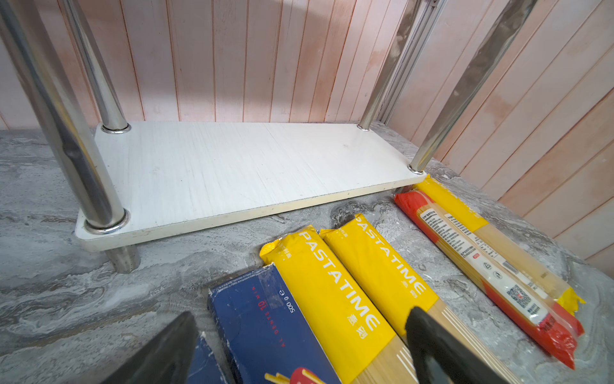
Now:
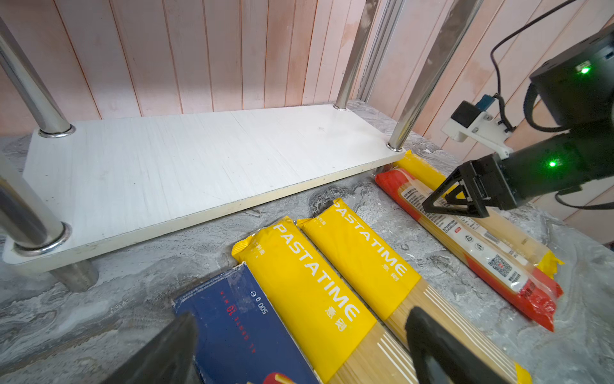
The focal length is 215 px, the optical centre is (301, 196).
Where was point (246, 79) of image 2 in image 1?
[276, 95]
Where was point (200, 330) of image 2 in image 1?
[234, 320]
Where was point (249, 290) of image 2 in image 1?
[278, 288]
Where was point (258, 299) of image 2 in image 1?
[286, 298]
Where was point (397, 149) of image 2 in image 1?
[418, 172]
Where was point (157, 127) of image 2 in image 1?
[200, 132]
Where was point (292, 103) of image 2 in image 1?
[315, 119]
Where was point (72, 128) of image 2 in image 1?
[128, 126]
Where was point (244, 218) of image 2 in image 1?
[270, 223]
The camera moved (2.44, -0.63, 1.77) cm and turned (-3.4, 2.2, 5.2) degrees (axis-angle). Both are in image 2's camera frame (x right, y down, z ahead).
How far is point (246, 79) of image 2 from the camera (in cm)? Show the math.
Same point in image 1: (276, 95)
Lens distortion: small, but non-square pixels can throw off triangulation
Depth by eye ≈ 53.6 cm
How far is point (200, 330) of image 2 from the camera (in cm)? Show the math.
Same point in image 1: (234, 320)
Lens distortion: small, but non-square pixels can throw off triangulation
Depth by eye ≈ 17.0 cm
